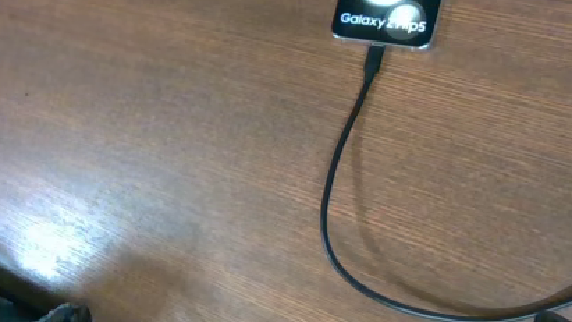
| point (359, 283) z-depth | 0.269m |
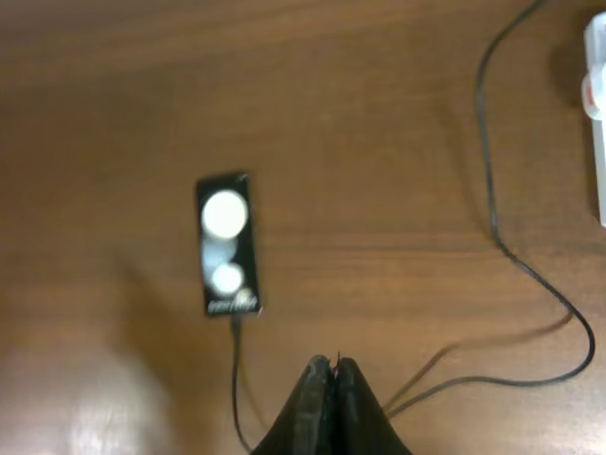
| point (220, 28) z-depth | 0.523m |
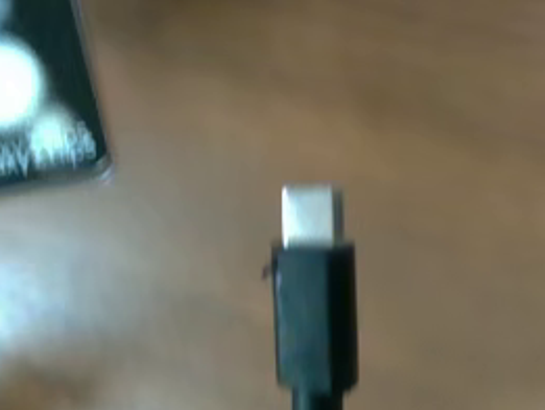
| point (186, 371) z-depth | 0.388m |
